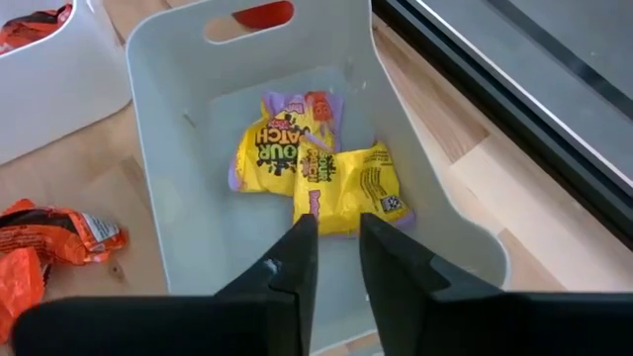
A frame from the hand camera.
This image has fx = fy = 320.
The yellow candy packet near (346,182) is the target. Which way does the white bin near (201,79) have to move in the image to reach it, right or left? right
Moving the white bin near (201,79) toward the yellow candy packet: up or down, as seen in the picture? down
